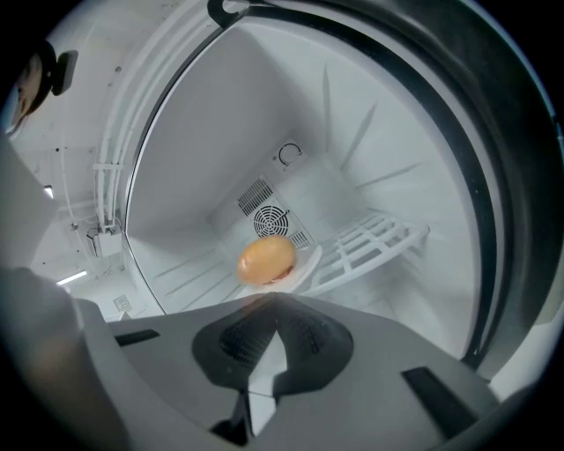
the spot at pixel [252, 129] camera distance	0.185 m.
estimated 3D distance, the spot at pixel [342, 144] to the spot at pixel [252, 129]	0.143 m.
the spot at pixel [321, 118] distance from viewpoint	0.118 m.
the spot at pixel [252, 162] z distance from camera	0.266 m.
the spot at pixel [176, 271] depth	0.227 m.
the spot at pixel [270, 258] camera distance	0.168 m.
